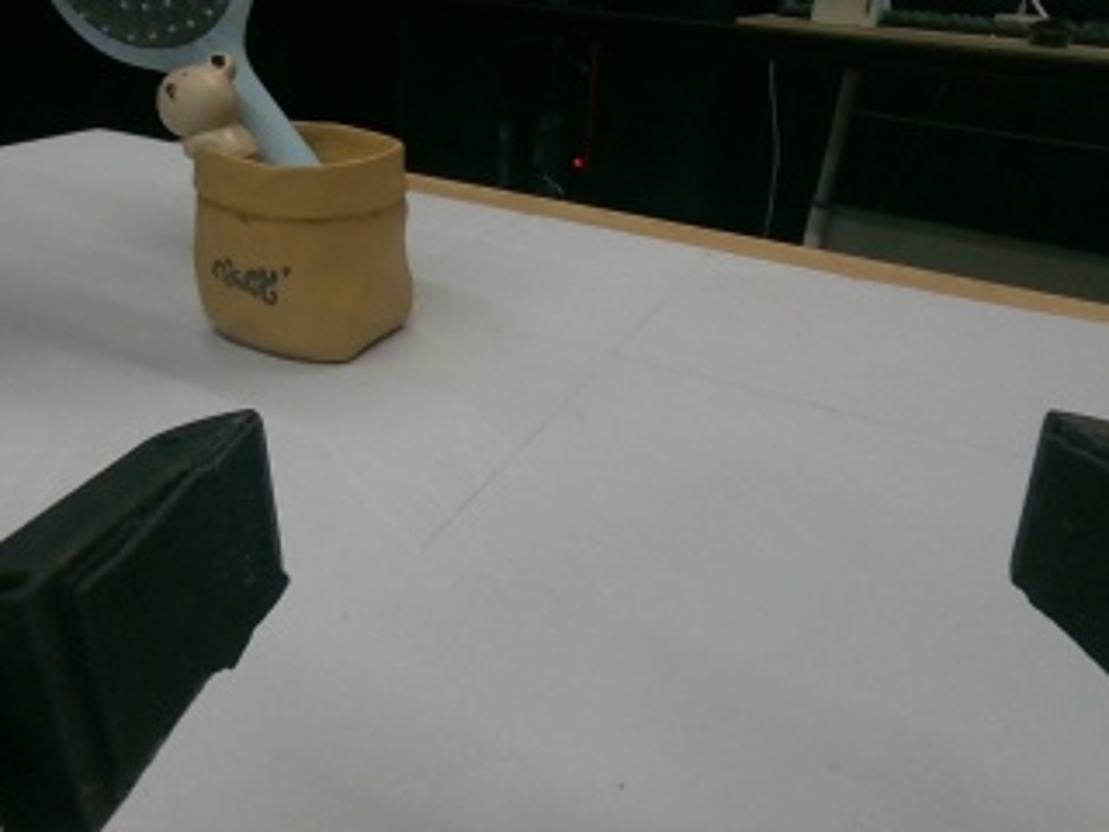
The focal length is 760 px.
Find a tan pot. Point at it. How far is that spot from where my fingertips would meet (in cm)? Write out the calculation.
Where the fingertips would meet: pixel (640, 459), depth ≈ 11.2 cm
Tan pot: pixel (303, 282), depth ≈ 27.5 cm
Ahead = object depth − fingertip depth = 27.5 − 11.2 = 16.3 cm
Right of the fingertips ≈ -11.0 cm
Down from the fingertips ≈ -5.5 cm
Straight-line distance = √(ahead² + right² + down²) = √(16.3² + (-11.0)² + (-5.5)²) = 20.4 cm
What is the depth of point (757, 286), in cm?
38.8
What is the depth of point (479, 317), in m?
0.34
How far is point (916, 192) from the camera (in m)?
1.56
